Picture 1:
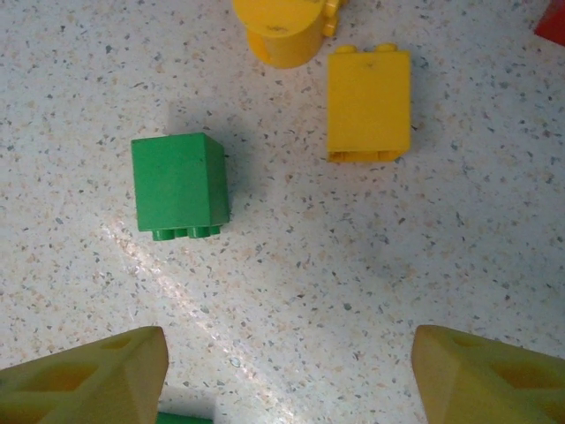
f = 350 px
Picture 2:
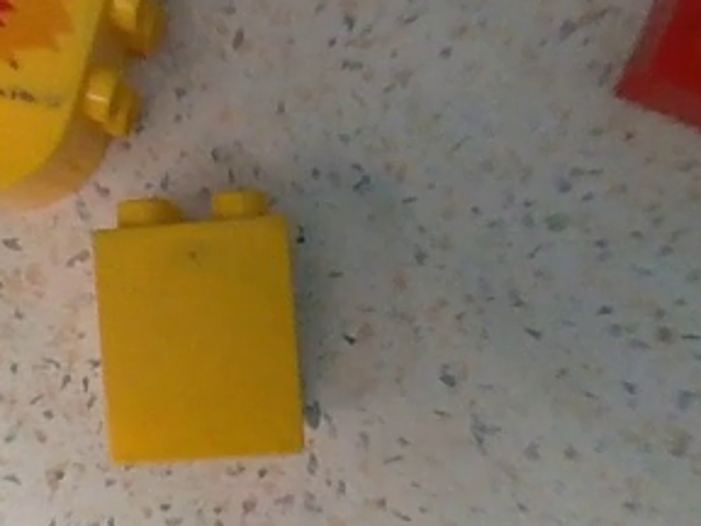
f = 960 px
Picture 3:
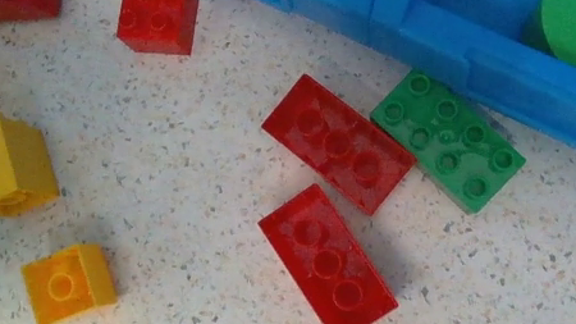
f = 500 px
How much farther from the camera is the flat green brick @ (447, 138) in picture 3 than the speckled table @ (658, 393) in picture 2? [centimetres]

3.9

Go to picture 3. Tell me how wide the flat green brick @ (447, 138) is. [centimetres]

3.3

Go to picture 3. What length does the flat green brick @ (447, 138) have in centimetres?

6.4

